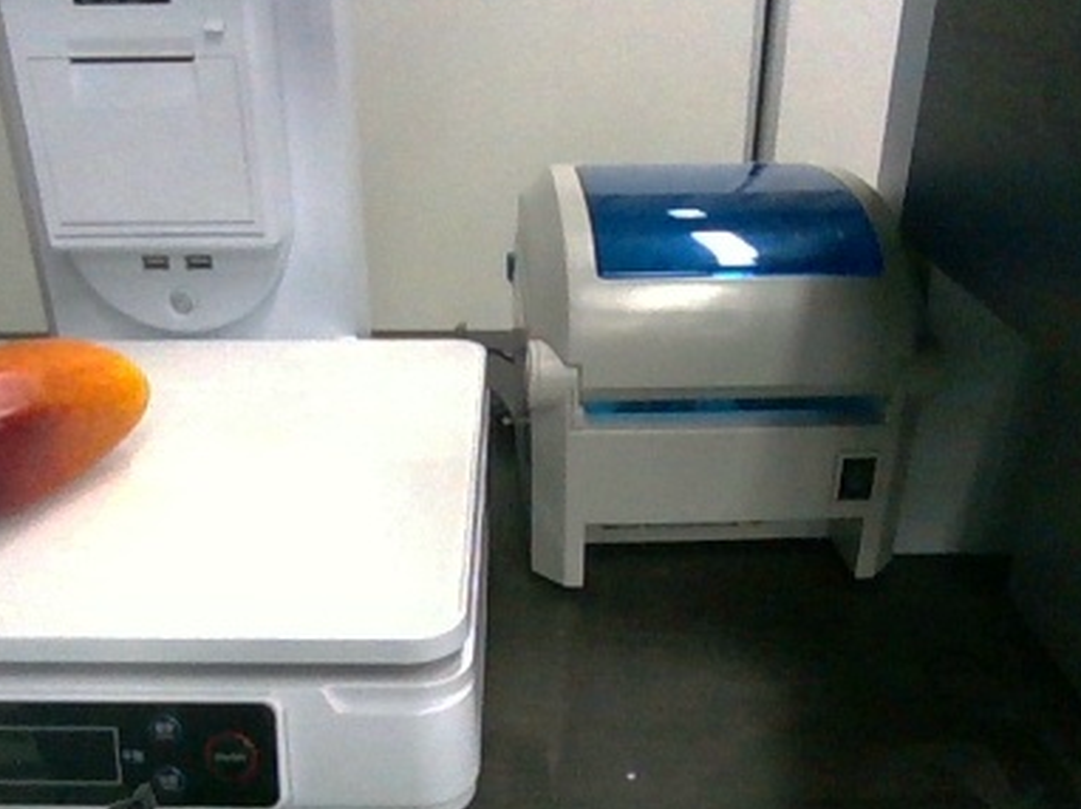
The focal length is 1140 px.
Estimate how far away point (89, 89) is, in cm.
57.0
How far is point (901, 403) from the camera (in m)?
0.506
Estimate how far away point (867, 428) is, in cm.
51.0
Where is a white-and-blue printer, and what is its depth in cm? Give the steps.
Position in the image: (714, 366)
Edge pixels: (524, 377), (923, 365)
Span in the image = √((923 - 524)² + (377 - 365)²) = 399 px
Actual span ≈ 17.4 cm
Depth = focal length · actual span / span in the image = 1140 · 17.4 / 399 = 49.7 cm
